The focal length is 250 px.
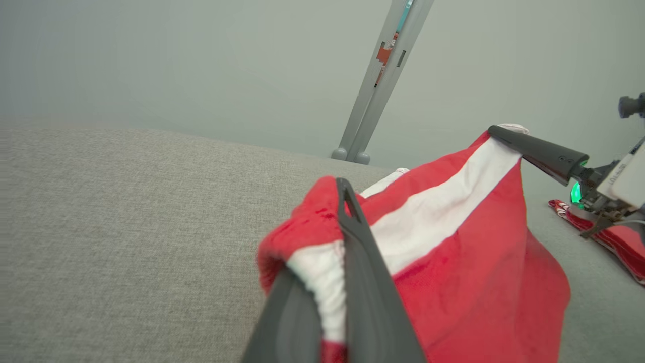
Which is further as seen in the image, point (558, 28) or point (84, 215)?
point (558, 28)

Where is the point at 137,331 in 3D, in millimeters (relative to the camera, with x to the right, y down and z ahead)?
(-89, 77, 115)

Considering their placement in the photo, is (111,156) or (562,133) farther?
(562,133)

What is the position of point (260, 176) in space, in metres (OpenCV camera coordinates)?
(-0.060, 0.004, 0.243)

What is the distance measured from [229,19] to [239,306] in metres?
0.495

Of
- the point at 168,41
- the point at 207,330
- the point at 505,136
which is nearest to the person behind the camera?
the point at 207,330

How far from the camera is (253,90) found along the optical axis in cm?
53.5

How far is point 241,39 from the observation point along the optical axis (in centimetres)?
47.6

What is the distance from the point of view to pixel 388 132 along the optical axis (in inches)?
25.23

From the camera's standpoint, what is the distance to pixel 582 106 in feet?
2.206

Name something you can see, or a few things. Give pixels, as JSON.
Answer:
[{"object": "garment", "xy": [453, 252]}]

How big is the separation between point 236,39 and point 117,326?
0.495m

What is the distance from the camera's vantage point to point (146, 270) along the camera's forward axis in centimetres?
13.9

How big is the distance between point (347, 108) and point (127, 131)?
1.444 feet

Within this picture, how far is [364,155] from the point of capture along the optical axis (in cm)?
67.1

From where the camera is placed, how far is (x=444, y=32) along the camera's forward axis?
0.512 metres

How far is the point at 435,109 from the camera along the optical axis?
618 mm

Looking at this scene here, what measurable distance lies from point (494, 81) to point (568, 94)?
253 mm
